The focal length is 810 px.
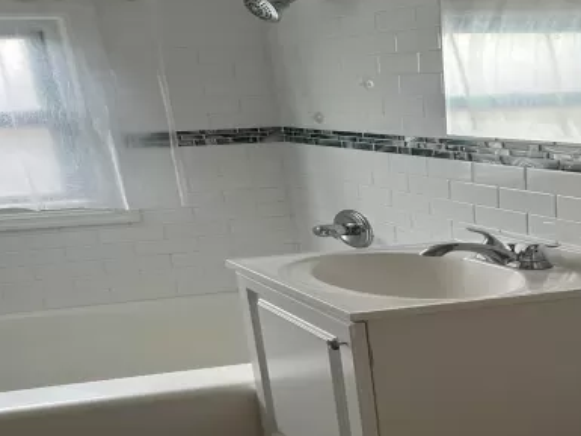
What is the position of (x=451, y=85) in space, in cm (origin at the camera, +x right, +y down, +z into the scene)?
(47, -39, 234)

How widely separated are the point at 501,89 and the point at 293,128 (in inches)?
55.7

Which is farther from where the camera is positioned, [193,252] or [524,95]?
[193,252]

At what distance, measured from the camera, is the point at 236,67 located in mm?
3476

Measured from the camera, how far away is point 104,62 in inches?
128

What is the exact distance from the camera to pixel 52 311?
343 centimetres

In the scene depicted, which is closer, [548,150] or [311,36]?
[548,150]

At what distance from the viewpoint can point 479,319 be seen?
182 cm

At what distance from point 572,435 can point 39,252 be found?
7.51ft

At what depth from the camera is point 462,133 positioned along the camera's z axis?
91.8 inches

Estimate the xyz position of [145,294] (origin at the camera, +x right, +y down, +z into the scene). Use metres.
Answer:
(-0.63, 0.33, 3.54)

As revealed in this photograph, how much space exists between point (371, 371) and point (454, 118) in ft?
2.97

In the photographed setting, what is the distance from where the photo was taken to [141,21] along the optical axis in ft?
10.8

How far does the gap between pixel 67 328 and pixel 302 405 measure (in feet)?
5.41

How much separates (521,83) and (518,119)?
96 millimetres

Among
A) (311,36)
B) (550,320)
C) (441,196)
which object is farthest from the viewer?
(311,36)

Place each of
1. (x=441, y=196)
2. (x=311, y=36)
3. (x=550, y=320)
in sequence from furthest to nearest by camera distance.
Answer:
1. (x=311, y=36)
2. (x=441, y=196)
3. (x=550, y=320)

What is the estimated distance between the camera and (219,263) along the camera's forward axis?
360cm

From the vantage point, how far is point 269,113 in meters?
3.56

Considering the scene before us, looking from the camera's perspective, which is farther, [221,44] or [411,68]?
[221,44]

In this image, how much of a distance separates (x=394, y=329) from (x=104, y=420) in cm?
100

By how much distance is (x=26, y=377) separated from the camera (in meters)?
3.37

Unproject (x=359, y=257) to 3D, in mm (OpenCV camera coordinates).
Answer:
(195, 109, 2261)
